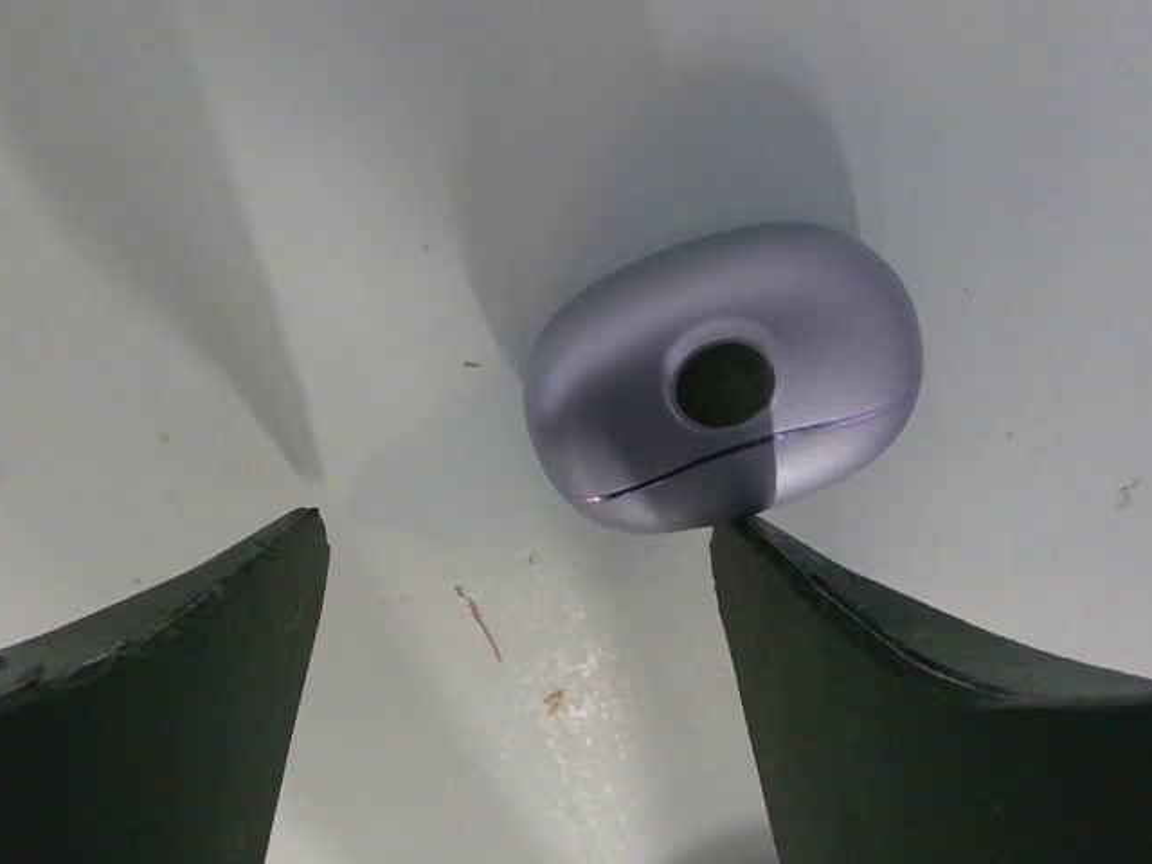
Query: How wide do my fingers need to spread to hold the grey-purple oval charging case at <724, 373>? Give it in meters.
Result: 0.061 m.
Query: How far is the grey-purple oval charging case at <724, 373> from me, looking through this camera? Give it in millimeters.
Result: 113 mm.
